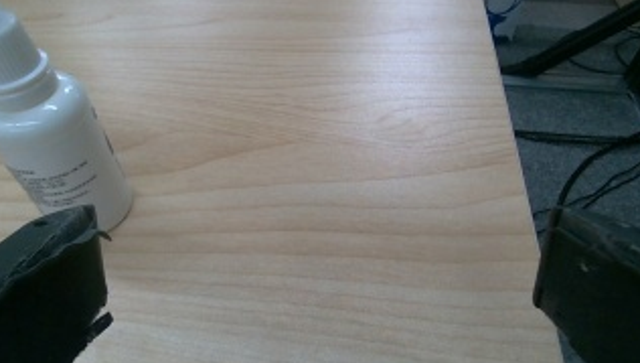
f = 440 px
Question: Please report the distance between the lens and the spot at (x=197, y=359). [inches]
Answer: 4.7 in

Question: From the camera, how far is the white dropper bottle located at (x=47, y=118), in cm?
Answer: 11.5 cm

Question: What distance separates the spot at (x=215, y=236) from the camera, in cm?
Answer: 14.9 cm

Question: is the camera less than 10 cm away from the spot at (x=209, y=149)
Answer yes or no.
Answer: no

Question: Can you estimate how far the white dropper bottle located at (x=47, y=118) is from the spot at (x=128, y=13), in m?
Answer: 0.169 m

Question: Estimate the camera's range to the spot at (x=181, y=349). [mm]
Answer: 122 mm

